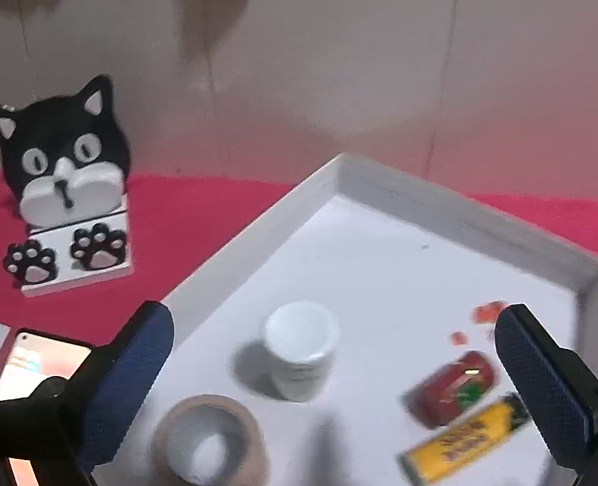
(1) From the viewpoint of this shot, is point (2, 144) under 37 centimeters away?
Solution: Yes.
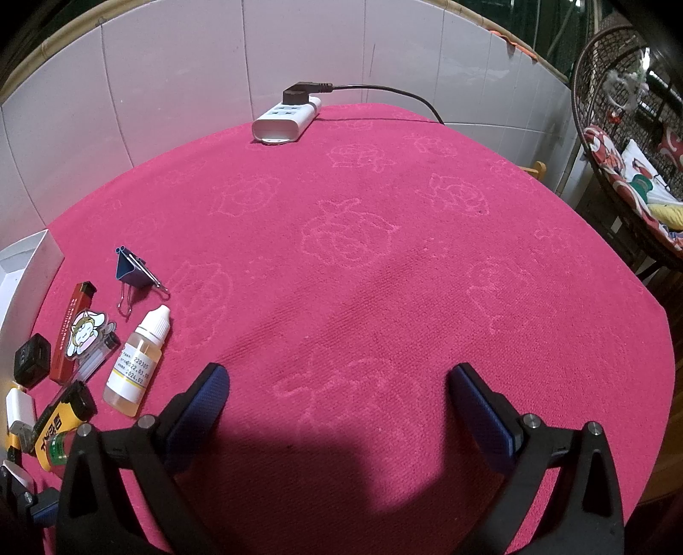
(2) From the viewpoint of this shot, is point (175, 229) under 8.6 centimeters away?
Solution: No.
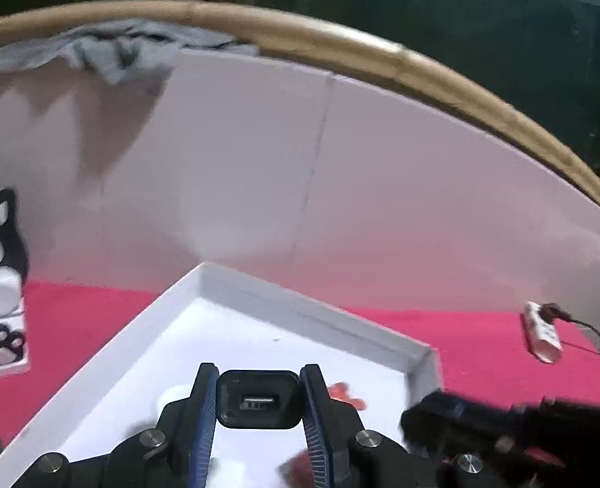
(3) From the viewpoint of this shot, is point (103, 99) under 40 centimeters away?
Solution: Yes.
